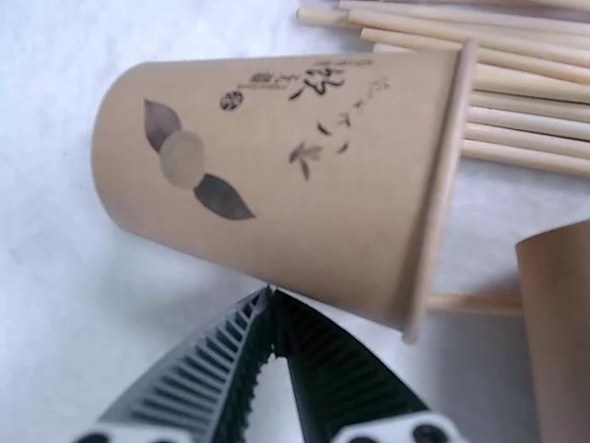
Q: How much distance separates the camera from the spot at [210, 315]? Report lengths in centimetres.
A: Estimated at 13.7 centimetres.
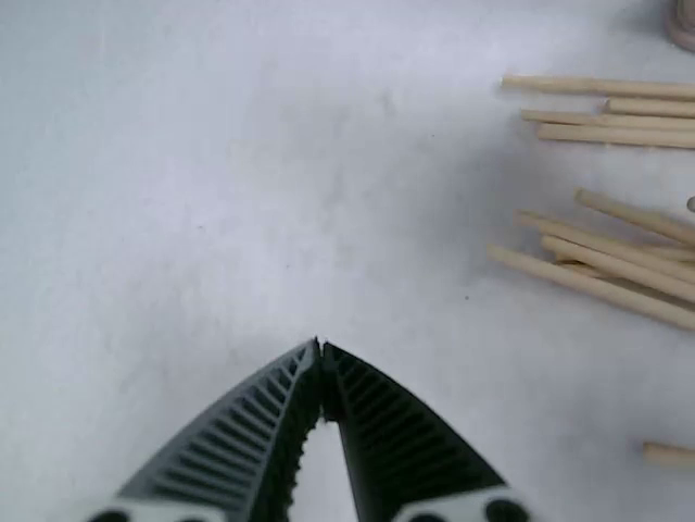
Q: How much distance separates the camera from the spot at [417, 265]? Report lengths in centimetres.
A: Estimated at 17.8 centimetres.
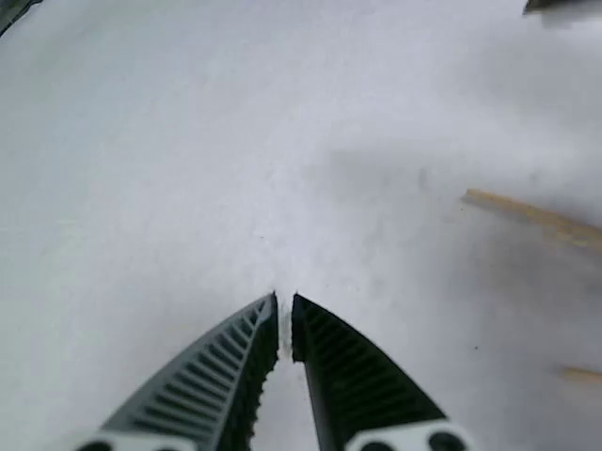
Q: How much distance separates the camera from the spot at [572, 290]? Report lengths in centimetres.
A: Estimated at 18.1 centimetres.
